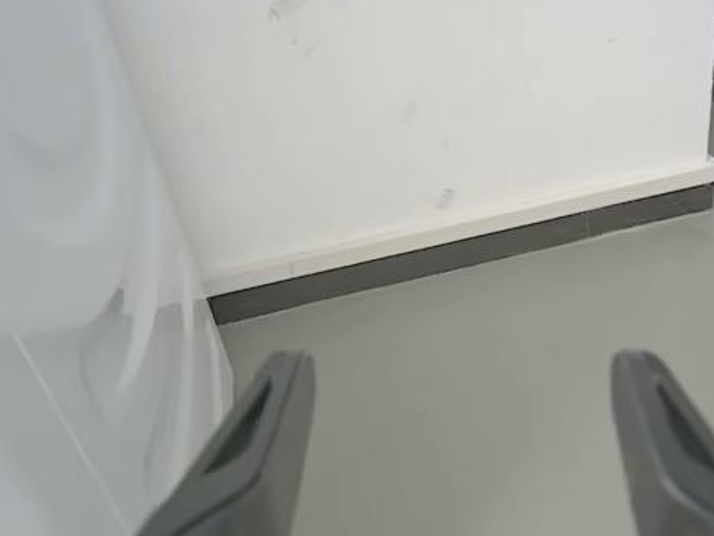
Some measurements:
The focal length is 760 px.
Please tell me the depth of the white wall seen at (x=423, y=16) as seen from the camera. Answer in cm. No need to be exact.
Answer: 86cm
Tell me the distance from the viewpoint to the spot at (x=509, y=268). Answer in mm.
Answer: 1002mm
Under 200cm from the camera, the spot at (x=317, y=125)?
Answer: Yes
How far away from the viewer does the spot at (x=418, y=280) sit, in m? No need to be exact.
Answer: 1.02m
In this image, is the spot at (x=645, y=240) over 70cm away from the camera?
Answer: Yes
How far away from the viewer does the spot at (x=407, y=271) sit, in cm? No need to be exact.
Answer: 101cm
